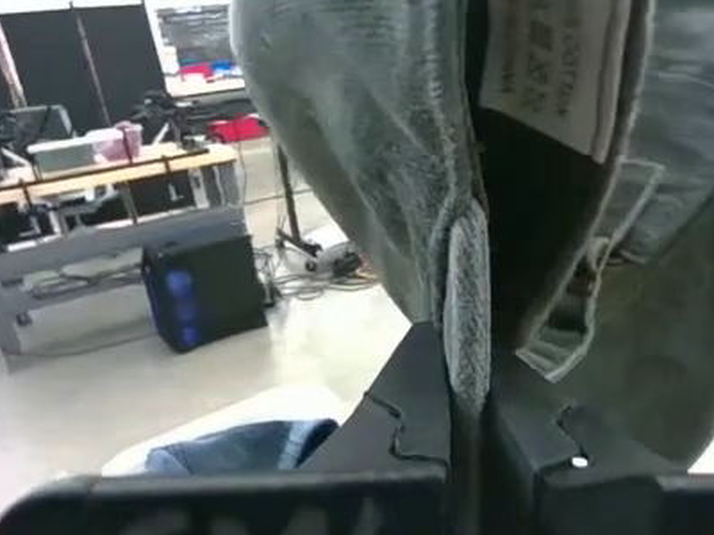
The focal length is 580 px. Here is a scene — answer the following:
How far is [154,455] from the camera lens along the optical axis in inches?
17.75

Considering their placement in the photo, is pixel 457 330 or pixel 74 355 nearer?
pixel 457 330

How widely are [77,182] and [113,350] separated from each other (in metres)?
0.76

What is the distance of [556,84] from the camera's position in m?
0.10

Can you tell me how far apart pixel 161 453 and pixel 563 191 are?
16.67 inches

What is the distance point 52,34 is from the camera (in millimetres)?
3552

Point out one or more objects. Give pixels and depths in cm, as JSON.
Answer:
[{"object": "white label", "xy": [556, 34], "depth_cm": 9.7}, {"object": "hat", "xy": [438, 123], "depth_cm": 8.8}]

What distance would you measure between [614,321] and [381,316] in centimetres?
262.5

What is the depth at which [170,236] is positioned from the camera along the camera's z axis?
269.2cm

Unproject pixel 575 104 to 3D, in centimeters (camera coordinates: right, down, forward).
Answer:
(4.0, -3.0, 10.1)

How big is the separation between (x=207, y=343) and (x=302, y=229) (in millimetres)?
1175

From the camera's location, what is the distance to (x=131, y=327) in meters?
2.90

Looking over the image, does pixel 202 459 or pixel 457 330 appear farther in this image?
pixel 202 459

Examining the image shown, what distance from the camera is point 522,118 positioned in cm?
10.6

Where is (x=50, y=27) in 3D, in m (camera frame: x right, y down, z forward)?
(-1.812, -1.432, 3.542)

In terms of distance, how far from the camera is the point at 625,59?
0.10 m

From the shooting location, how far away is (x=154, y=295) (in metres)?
2.65

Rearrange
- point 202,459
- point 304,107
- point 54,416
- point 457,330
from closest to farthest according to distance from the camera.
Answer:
point 457,330 → point 304,107 → point 202,459 → point 54,416
